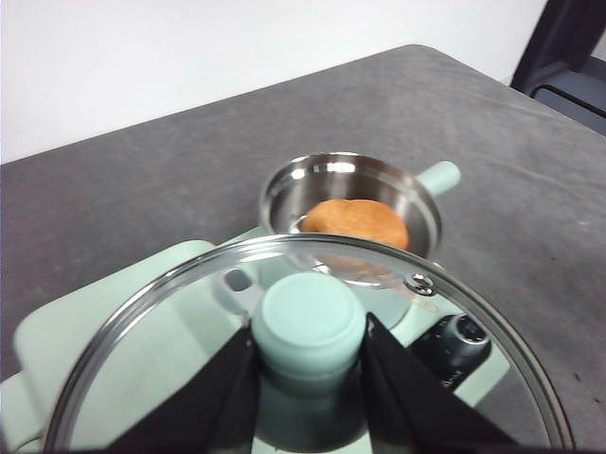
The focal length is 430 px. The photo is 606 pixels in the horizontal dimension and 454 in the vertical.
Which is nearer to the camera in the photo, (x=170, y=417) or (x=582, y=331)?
(x=170, y=417)

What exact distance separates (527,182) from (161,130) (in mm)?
563

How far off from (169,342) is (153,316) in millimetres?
12

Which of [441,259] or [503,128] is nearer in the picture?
[441,259]

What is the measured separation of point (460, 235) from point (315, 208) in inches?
10.12

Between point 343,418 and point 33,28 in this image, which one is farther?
point 33,28

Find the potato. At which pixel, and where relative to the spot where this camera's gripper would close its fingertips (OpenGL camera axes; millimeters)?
(357,220), offset (40, 35, -246)

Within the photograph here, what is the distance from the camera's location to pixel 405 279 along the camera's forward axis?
0.187m

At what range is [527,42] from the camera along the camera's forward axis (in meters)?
1.388

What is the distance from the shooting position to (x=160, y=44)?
23.77 inches

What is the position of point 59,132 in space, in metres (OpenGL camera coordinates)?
(-0.340, 0.128, -0.586)

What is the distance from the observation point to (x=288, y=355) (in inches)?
4.13

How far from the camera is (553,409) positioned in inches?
5.43

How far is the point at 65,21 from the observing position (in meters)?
0.510

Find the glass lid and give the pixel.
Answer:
(312, 331)

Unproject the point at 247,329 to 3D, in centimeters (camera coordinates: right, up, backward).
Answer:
(-1.6, -2.6, -11.0)

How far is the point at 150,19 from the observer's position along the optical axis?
1.880 feet

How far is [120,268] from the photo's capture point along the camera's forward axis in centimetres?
46.4

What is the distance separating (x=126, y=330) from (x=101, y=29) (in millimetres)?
513
